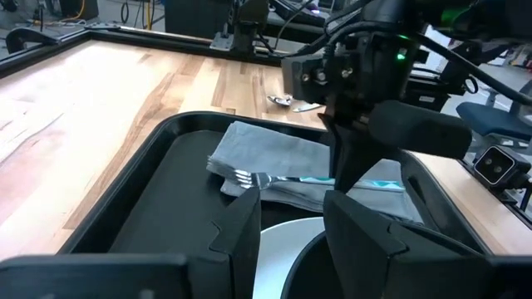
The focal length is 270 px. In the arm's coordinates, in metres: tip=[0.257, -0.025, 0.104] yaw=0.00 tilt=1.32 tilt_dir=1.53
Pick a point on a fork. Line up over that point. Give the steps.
Fork: at (264, 178)
Going straight down, the gripper lands: below the picture
Error right in the picture ≈ 0.005 m
Error up in the picture ≈ 0.153 m
Picture right, in the arm's axes = (cos(yaw), sin(yaw)) = (cos(0.00), sin(0.00)) = (1.000, 0.000)
Picture up, in the arm's axes = (-sin(yaw), cos(yaw)) = (0.000, 1.000)
Move = error right · picture right + error up · picture up = 0.005 · (1.000, 0.000) + 0.153 · (0.000, 1.000) = (0.005, 0.153) m
New position = tip + move = (0.257, -0.025) + (0.005, 0.153) = (0.262, 0.128) m
Length of the move = √(0.005² + 0.153²) = 0.153 m
Lined up to begin with (within 0.02 m)? 0.153 ≥ 0.02, so no
